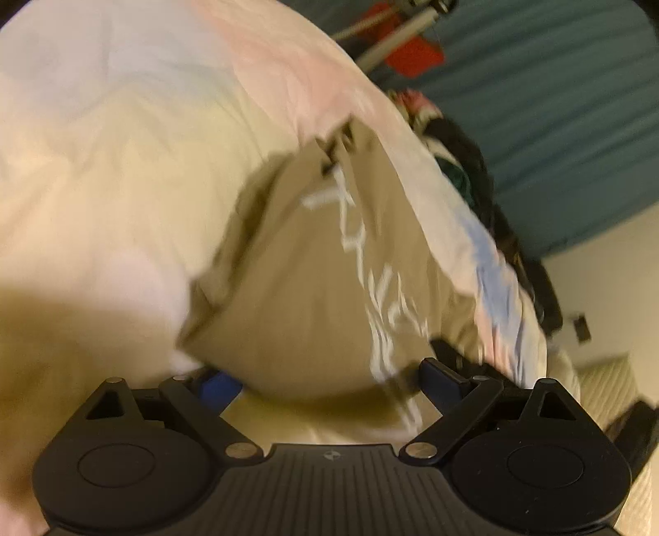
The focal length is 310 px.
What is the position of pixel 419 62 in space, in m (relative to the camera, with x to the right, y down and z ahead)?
(0.347, -0.864, 0.924)

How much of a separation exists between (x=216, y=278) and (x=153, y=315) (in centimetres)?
3.6

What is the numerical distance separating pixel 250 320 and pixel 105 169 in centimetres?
10.2

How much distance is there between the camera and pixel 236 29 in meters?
0.239

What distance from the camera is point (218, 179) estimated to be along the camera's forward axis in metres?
0.161

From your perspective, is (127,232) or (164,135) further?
(164,135)

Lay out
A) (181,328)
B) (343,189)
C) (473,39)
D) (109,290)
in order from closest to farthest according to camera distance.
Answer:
(109,290) → (181,328) → (343,189) → (473,39)

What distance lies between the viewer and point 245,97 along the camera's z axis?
0.697 feet

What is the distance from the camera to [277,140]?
0.228m

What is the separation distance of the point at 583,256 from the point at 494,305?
1.848 meters

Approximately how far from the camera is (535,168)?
1.420 m

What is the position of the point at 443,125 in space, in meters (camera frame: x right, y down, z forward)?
(0.470, -0.654, 1.077)

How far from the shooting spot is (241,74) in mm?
220

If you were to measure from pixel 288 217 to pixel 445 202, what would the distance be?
436mm

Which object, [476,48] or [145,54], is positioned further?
[476,48]

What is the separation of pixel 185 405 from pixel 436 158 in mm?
1274

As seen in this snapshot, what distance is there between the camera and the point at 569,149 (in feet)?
4.072

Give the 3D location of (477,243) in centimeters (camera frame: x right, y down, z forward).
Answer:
(28.9, -8.0, 54.4)

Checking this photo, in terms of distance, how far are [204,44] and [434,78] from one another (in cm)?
148.5

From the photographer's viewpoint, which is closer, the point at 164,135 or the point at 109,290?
the point at 109,290

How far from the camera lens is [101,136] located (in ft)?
0.355

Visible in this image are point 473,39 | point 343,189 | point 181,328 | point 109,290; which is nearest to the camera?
point 109,290

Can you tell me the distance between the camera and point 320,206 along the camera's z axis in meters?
0.149
